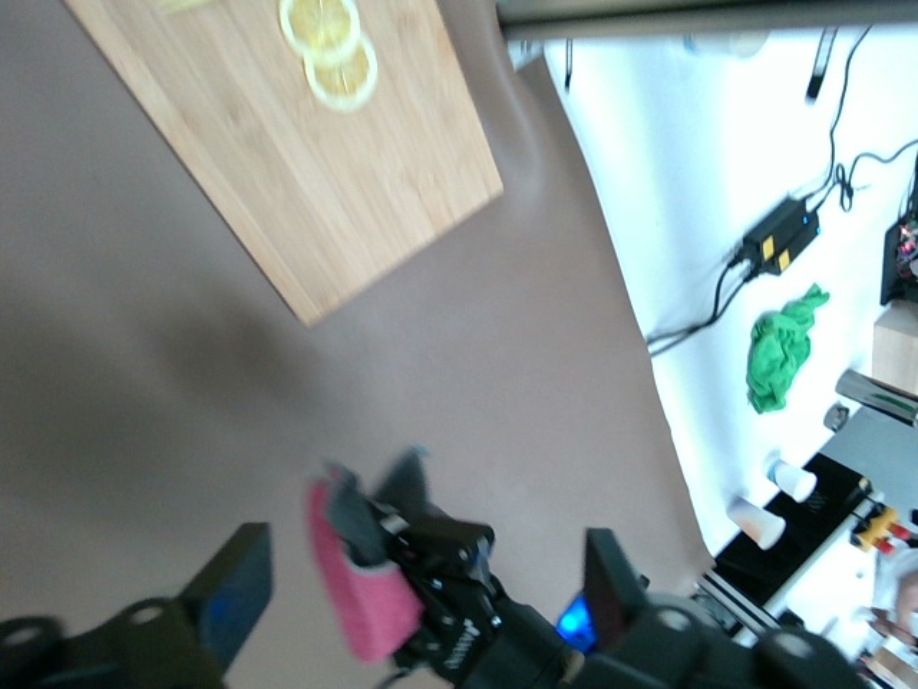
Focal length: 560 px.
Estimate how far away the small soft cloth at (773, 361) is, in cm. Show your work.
True size ≈ 21.6 cm
Edge pixels: (757, 411), (794, 301)
Size in the image = √((794 - 757)² + (411 - 301)²) = 116 px
Distance = focal length · true size / size in the image = 560 · 21.6 / 116 = 104.3 cm
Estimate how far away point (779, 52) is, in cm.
70.9
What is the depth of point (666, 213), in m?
0.719
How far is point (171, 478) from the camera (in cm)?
50.9
